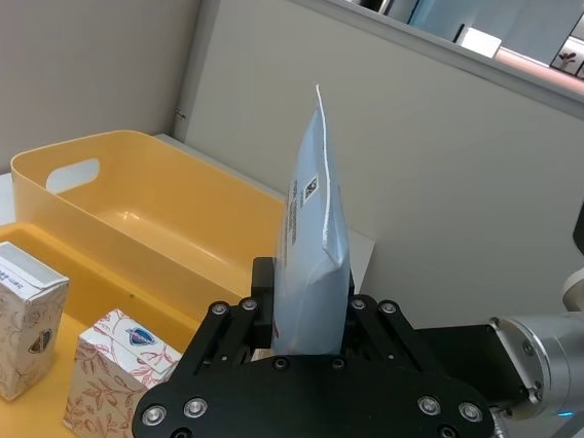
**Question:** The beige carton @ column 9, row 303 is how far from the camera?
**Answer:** approx. 261 millimetres

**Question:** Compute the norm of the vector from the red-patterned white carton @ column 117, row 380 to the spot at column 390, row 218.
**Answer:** approx. 574 millimetres

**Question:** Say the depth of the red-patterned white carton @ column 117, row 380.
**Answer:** approx. 249 millimetres

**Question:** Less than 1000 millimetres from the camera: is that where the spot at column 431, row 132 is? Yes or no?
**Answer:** yes

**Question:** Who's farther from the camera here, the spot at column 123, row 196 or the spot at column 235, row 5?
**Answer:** the spot at column 235, row 5

